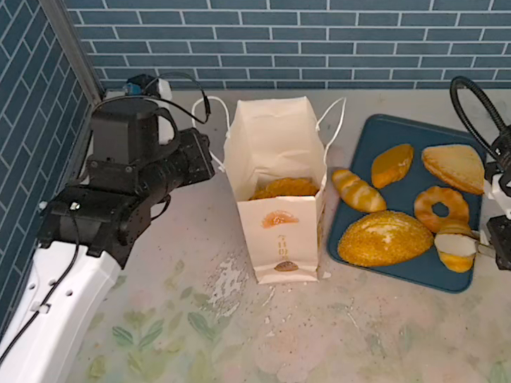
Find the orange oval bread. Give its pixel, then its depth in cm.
(392, 164), 104.5 cm
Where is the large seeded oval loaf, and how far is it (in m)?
(376, 239), 0.930 m
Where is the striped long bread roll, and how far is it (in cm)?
(354, 189), 101.8 cm
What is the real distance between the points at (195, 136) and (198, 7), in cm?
55.8
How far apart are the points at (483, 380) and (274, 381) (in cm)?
33.4
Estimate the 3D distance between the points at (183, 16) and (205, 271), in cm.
54.8
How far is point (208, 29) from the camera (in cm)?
115.2
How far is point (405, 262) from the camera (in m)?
0.939
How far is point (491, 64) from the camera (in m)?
1.227
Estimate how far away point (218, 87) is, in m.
1.287
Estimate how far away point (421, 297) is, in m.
0.922
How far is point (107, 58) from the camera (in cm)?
121.6
